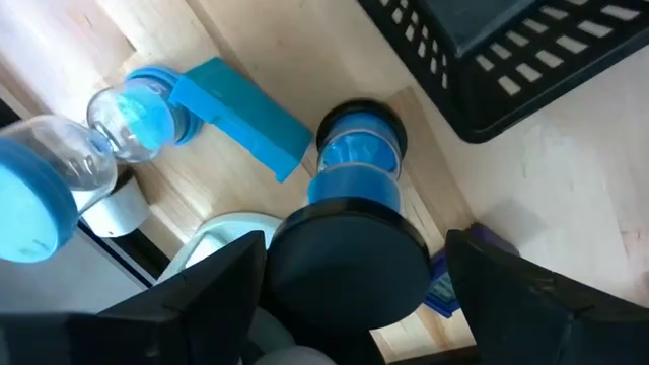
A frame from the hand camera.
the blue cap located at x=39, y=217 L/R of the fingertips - Left.
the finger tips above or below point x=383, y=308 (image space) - Above.
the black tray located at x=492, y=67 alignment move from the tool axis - 5.1 cm to the right, then 5.5 cm up.
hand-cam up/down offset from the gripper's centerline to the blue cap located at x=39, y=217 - 1.5 cm up.
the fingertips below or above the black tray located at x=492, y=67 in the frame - Below.
